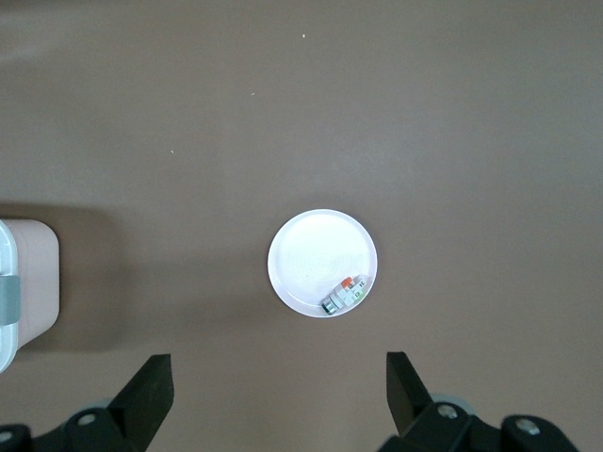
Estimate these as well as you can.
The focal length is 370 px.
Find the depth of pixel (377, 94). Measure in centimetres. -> about 61.1 cm
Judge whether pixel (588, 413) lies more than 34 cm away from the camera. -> yes
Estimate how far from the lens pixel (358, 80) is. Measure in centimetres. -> about 61.0 cm
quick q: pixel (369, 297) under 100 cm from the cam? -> yes
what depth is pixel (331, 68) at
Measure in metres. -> about 0.608 m
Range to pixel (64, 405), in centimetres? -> about 64.3 cm
